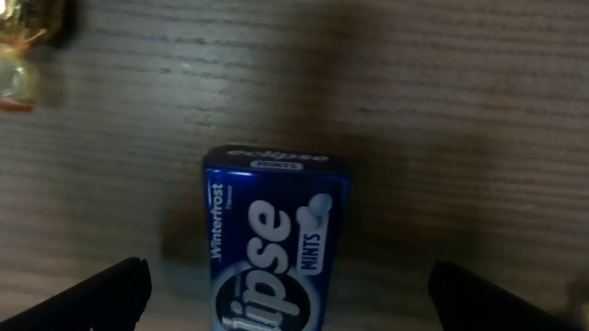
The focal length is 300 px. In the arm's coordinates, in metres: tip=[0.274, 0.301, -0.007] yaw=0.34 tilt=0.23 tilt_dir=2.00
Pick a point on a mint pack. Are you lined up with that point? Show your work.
Mint pack: at (275, 248)
Where the gripper would land: (293, 260)
Offset right in the image ≈ -0.005 m
Offset up in the image ≈ 0.013 m
Image right, in the arm's axes = (cos(yaw), sin(yaw)) = (cos(0.34), sin(0.34)) = (0.943, 0.333)
Image up, in the arm's axes = (-sin(yaw), cos(yaw)) = (-0.333, 0.943)
Move = offset right × image right + offset up × image up = -0.005 × (0.943, 0.333) + 0.013 × (-0.333, 0.943) = (-0.009, 0.011) m
New position = tip + move = (0.274, 0.301) + (-0.009, 0.011) = (0.265, 0.312) m
Distance to move = √((-0.009)² + 0.011²) = 0.014 m
Lined up (within 0.02 m)? 0.014 < 0.02, so yes
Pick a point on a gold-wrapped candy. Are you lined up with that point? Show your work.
Gold-wrapped candy: at (21, 55)
Where the gripper would land: (293, 260)
Offset right in the image ≈ -0.078 m
Offset up in the image ≈ 0.062 m
Image right, in the arm's axes = (cos(yaw), sin(yaw)) = (cos(0.34), sin(0.34)) = (0.943, 0.333)
Image up, in the arm's axes = (-sin(yaw), cos(yaw)) = (-0.333, 0.943)
Move = offset right × image right + offset up × image up = -0.078 × (0.943, 0.333) + 0.062 × (-0.333, 0.943) = (-0.094, 0.032) m
New position = tip + move = (0.274, 0.301) + (-0.094, 0.032) = (0.180, 0.333) m
Distance to move = √((-0.094)² + 0.032²) = 0.099 m
Lined up (within 0.02 m)? 0.099 ≥ 0.02, so no
